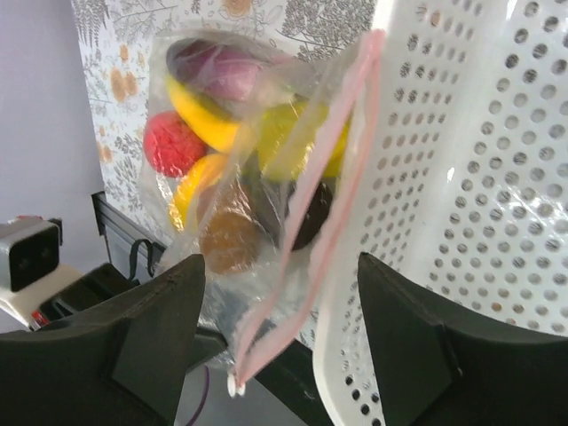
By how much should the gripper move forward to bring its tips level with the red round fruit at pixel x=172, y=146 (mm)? 189 millimeters.
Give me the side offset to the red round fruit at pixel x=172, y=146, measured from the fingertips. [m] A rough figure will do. Left: 0.11 meters.
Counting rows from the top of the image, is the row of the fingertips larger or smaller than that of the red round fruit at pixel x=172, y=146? Larger.
